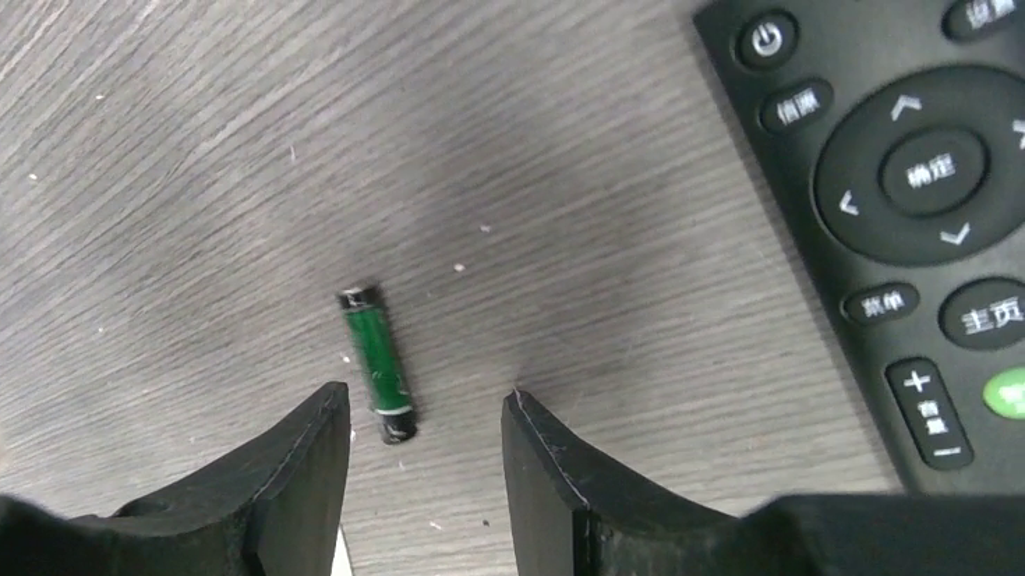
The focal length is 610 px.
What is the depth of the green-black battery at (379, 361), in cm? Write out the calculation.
Actual size ≈ 4.3 cm
Edges: (356, 287), (405, 440)
Size in the image = √((405 − 356)² + (440 − 287)²) = 161 px
Distance from the camera = focal length × actual size ÷ size in the image = 610 × 4.3 ÷ 161 = 16.3 cm
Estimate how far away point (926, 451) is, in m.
0.11
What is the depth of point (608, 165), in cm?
12.3
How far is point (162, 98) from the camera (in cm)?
16.1
